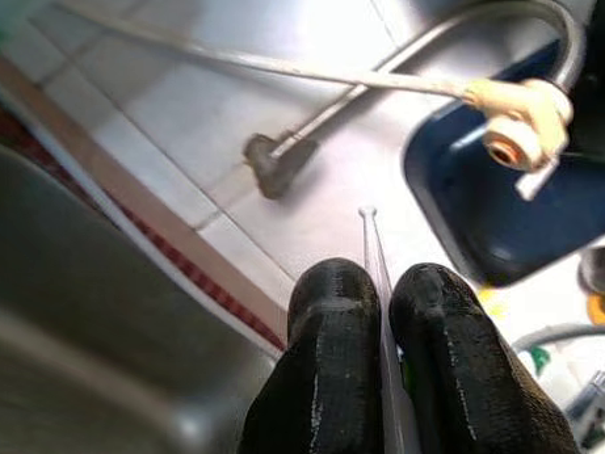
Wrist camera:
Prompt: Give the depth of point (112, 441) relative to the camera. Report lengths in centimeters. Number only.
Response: 49.8

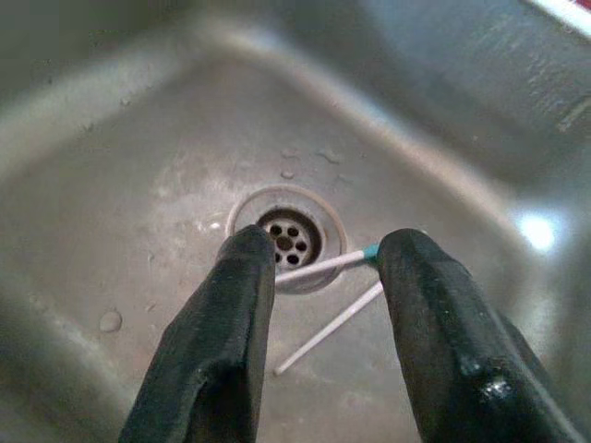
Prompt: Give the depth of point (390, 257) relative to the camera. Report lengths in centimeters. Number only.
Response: 9.1

